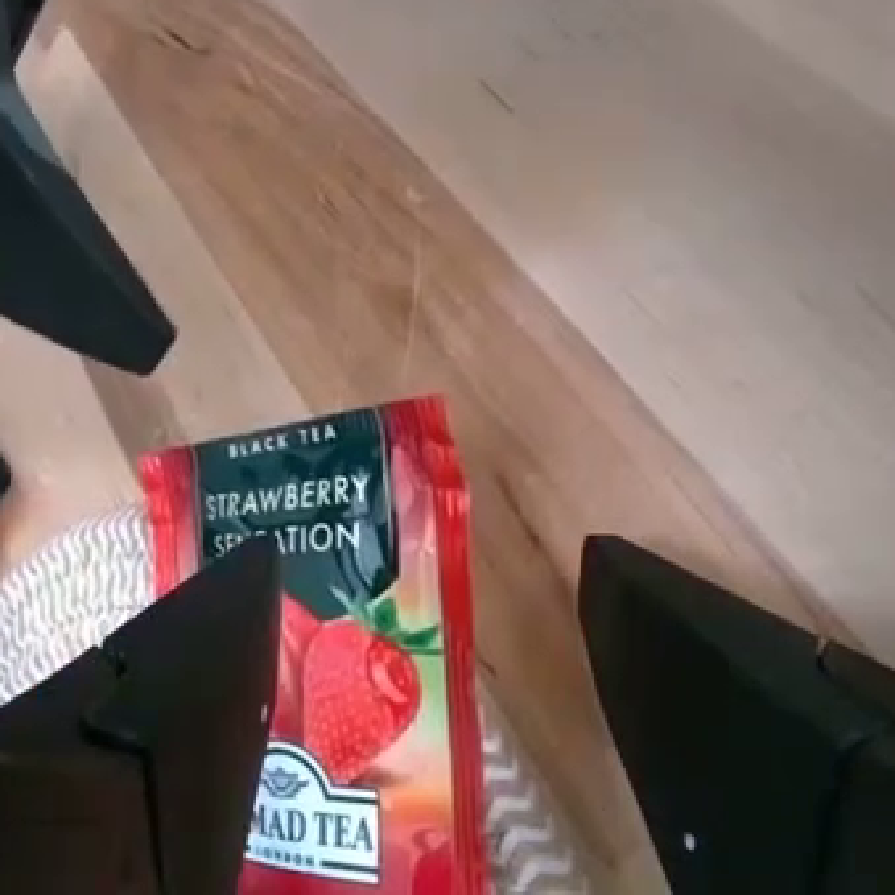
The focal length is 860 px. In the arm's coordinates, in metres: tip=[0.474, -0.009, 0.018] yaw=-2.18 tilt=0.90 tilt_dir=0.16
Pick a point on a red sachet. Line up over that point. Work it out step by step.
Red sachet: at (344, 637)
Where the gripper would land: (475, 565)
Offset right in the picture ≈ -0.019 m
Offset up in the picture ≈ -0.010 m
Picture right, in the arm's axes = (cos(yaw), sin(yaw)) = (cos(-2.18), sin(-2.18)) = (-0.572, -0.820)
Picture up, in the arm's axes = (-sin(yaw), cos(yaw)) = (0.820, -0.572)
Move = offset right * picture right + offset up * picture up = -0.019 * (-0.572, -0.820) + (-0.010) * (0.820, -0.572) = (0.003, 0.021) m
New position = tip + move = (0.474, -0.009) + (0.003, 0.021) = (0.477, 0.012) m
Distance to move = sqrt(0.003^2 + 0.021^2) = 0.021 m
Lined up before moving (within 0.02 m)? 0.021 >= 0.02, so no
